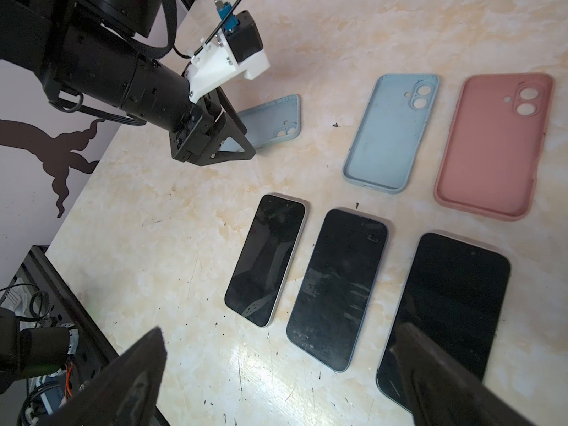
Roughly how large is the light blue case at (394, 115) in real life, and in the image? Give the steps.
True size ≈ 15.2 cm
Edges: (371, 187), (408, 74)
Apparent size = sqrt((408 - 371)^2 + (187 - 74)^2) = 119 px
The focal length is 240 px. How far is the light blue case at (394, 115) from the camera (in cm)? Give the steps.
Distance = focal length * true size / apparent size = 240 * 15.2 / 119 = 30.7 cm
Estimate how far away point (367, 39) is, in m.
0.358
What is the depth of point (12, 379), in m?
0.308
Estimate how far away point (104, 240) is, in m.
0.463
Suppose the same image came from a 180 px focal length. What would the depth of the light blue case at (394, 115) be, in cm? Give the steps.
Distance = focal length * true size / apparent size = 180 * 15.2 / 119 = 23.0 cm
